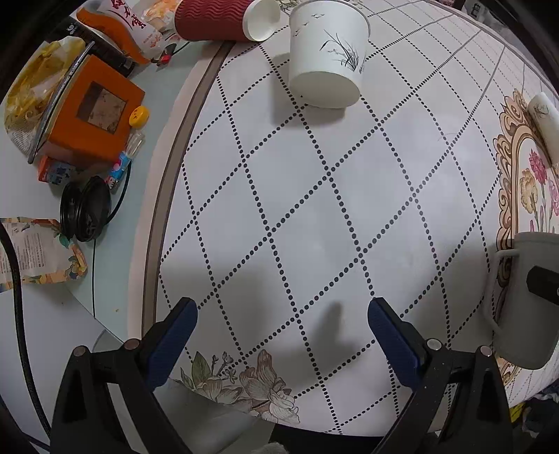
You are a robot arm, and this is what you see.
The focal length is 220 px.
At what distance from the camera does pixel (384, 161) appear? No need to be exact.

approximately 6 in

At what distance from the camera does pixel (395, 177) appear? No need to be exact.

approximately 6 in

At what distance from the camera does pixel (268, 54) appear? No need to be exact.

approximately 7 in

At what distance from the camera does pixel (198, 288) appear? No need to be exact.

approximately 7 in

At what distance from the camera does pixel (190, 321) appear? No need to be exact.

approximately 4 in

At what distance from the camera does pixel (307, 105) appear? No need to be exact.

approximately 6 in

